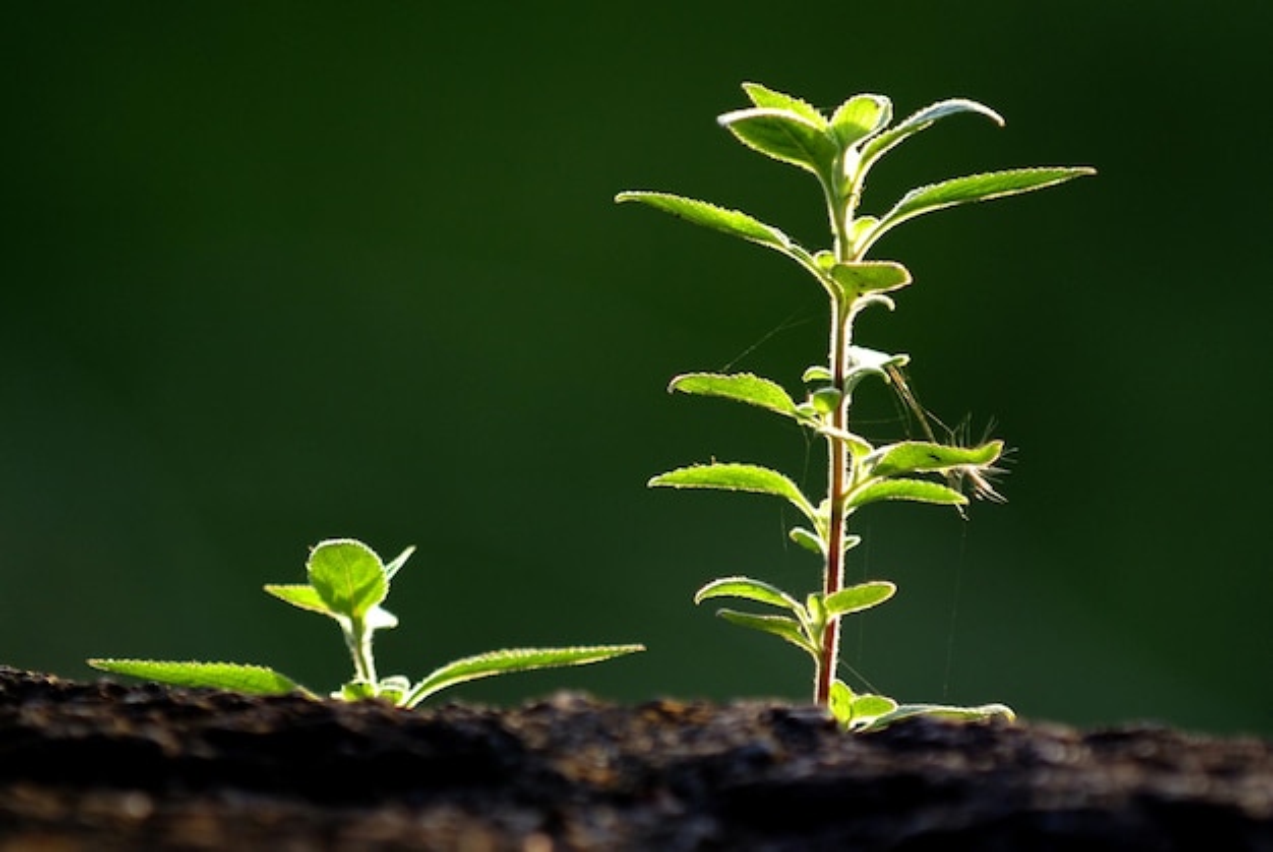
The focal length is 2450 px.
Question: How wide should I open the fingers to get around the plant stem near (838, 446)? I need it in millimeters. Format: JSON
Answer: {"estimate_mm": 3}

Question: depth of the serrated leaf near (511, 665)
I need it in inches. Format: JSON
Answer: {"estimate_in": 15}

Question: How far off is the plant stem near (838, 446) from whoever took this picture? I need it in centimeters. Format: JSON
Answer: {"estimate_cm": 39}

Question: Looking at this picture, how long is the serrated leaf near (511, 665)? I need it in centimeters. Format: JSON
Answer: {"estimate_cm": 4}

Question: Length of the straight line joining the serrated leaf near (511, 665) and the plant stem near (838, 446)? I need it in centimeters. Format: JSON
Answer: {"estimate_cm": 6}

